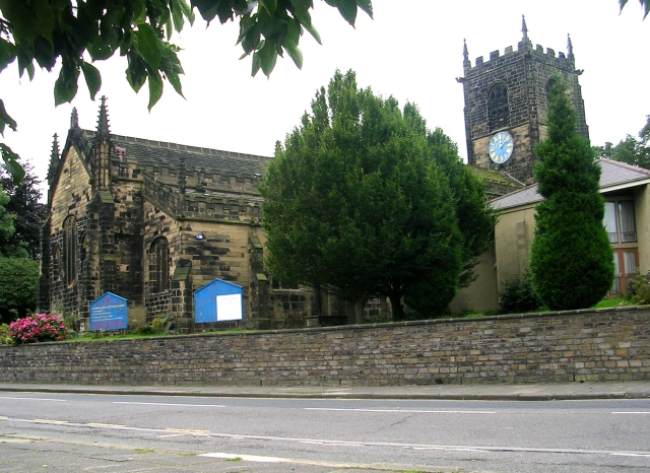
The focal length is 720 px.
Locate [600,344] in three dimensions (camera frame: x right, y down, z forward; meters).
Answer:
(6.37, 2.50, 16.64)

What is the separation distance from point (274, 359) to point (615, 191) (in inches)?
566

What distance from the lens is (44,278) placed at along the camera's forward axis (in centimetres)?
3941

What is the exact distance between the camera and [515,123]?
51188 mm

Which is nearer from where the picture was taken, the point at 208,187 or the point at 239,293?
the point at 239,293

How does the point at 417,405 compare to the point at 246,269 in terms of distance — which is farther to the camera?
the point at 246,269

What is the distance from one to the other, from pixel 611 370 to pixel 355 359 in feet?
22.1

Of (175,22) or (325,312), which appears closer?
(175,22)

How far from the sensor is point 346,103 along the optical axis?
26.1 m

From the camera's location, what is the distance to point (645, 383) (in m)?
15.6

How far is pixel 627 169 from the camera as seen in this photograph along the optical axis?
27.5 metres

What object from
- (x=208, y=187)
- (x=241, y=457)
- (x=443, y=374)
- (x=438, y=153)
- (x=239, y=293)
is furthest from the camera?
(x=208, y=187)

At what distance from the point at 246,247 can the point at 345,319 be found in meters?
6.56

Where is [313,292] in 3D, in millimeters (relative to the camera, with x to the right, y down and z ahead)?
(-553, 2667, 34062)

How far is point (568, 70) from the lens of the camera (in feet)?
176

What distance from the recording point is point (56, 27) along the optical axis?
134 inches

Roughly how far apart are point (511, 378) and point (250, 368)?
27.1 ft

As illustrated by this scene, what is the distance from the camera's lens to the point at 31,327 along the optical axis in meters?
30.8

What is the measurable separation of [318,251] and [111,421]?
12491 millimetres

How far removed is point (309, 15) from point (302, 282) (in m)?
23.0

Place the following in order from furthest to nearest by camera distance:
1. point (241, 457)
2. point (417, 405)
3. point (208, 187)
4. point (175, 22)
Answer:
point (208, 187), point (417, 405), point (241, 457), point (175, 22)

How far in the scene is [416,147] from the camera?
25.9 meters

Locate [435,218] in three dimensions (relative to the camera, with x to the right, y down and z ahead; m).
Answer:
(3.85, -0.62, 25.14)
